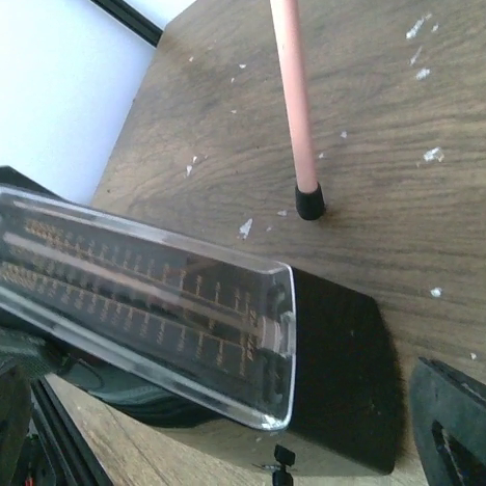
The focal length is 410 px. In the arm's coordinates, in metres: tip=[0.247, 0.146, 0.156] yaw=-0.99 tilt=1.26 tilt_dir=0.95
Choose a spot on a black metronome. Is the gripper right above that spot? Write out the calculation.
Black metronome: pixel (247, 356)
Going straight down, the gripper lands at: (475, 455)
Offset right in the image: about -0.033 m
Offset up in the image: about 0.026 m
Image right, in the arm's axes = (cos(yaw), sin(yaw)) = (cos(-0.99), sin(-0.99)) = (0.549, -0.836)
Image up, in the arm's axes = (-sin(yaw), cos(yaw)) = (0.836, 0.549)
Move = offset right * image right + offset up * image up = -0.033 * (0.549, -0.836) + 0.026 * (0.836, 0.549) = (0.004, 0.042) m
Target = tip + move = (0.247, 0.146) + (0.004, 0.042) = (0.251, 0.188) m
Distance to move = sqrt(0.004^2 + 0.042^2) = 0.042 m
Lined up (within 0.02 m)? 0.042 >= 0.02, so no
